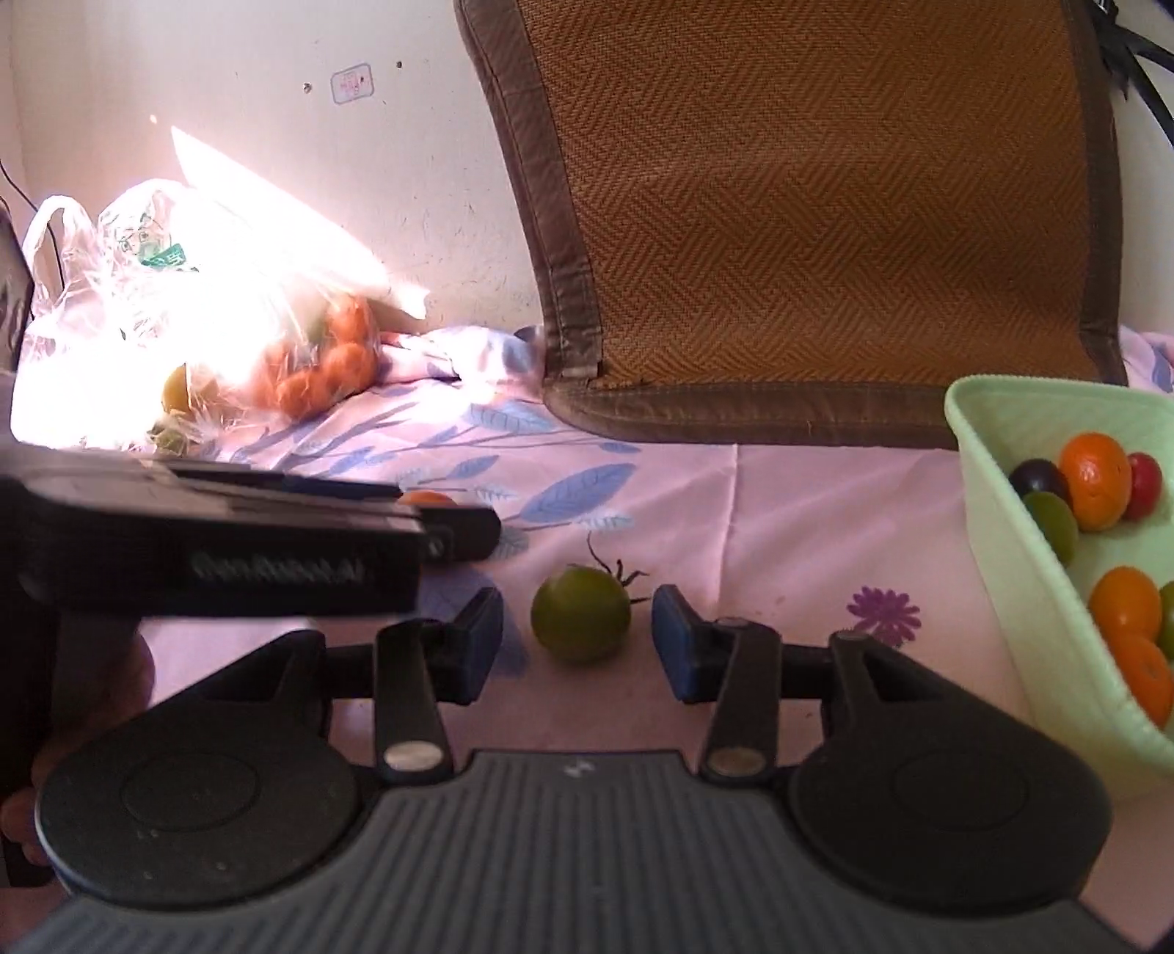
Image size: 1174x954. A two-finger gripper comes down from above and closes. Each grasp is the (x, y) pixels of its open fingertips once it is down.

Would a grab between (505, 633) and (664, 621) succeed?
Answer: Yes

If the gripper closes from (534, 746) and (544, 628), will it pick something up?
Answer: No

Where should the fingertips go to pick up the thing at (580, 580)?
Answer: [[495, 619], [683, 640]]

